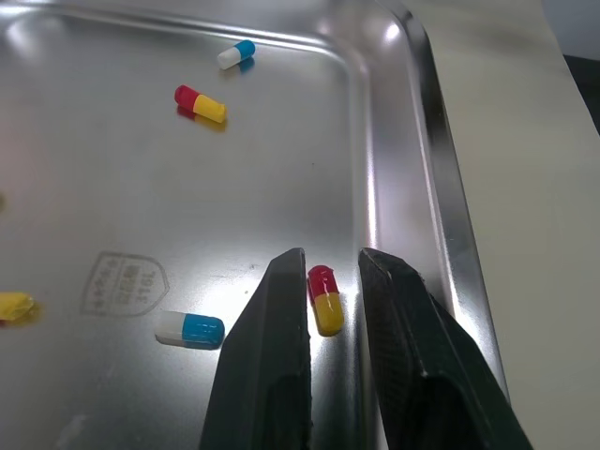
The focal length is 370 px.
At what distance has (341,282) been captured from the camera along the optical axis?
0.123 metres

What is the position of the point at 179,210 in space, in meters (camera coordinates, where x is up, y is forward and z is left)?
(0.006, 0.130, 0.043)

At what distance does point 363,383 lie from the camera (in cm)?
10.7

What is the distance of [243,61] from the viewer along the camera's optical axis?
17.4cm

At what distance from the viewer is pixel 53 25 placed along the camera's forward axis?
0.170 metres

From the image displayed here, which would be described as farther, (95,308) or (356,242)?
(356,242)

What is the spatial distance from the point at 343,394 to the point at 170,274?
65 mm

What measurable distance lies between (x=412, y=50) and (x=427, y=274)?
0.334ft

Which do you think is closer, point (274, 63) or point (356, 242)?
point (356, 242)

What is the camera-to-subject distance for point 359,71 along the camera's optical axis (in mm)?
175

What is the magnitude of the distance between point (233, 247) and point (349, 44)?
0.116 metres

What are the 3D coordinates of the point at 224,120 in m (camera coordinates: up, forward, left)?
(0.045, 0.155, 0.033)

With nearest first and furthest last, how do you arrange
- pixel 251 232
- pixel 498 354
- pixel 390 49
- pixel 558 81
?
1. pixel 498 354
2. pixel 251 232
3. pixel 390 49
4. pixel 558 81

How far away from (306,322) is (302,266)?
0.072 feet

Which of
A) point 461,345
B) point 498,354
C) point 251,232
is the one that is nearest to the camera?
point 461,345

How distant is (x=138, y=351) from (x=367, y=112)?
12.7cm

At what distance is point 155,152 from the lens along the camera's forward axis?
143 mm

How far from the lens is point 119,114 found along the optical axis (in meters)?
0.150

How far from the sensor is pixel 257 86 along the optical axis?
167 mm

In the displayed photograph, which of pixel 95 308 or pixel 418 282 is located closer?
pixel 418 282

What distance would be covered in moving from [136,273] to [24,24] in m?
0.139

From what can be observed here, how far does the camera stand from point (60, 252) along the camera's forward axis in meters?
0.119

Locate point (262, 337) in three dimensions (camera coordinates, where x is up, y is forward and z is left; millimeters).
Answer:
(-20, 66, 7)
